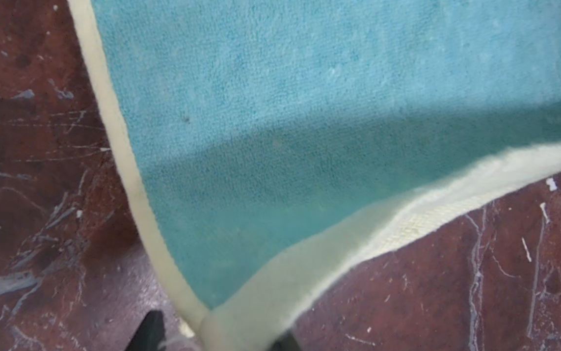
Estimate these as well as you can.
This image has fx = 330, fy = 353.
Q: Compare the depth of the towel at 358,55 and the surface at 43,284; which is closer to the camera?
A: The surface at 43,284
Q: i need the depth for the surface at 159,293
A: 13.7 centimeters
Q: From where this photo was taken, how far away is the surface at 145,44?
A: 11.0 centimeters
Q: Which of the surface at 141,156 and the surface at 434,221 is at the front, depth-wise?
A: The surface at 141,156
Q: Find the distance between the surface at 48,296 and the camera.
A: 12.0 centimeters
